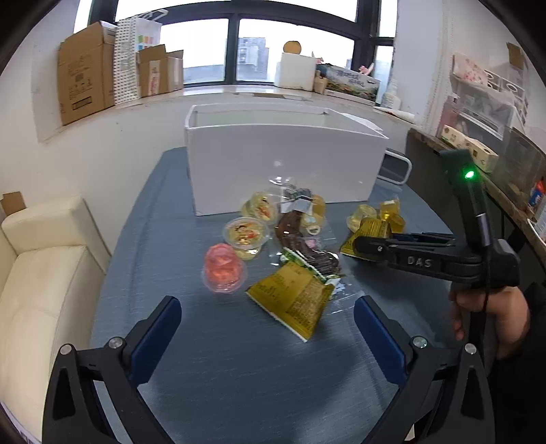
> Distance to the surface at <342, 209> exceeds distance to the surface at <407, 289> by how much? Use cm.
about 10.5 centimetres
> Compute the norm of the vector from the surface at <342, 209> to the surface at <407, 289>. Use cm.
about 15.8 centimetres
> What's farther from the viewpoint: the surface at <151, 146> or the surface at <109, 231>?
the surface at <109, 231>
